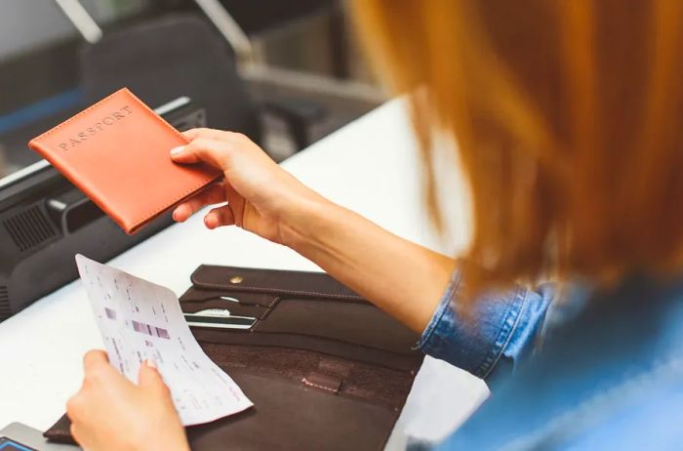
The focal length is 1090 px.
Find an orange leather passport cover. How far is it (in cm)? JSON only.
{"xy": [124, 160], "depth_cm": 83.1}
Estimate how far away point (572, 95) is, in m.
0.537
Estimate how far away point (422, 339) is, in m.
0.785
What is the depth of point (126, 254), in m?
1.015
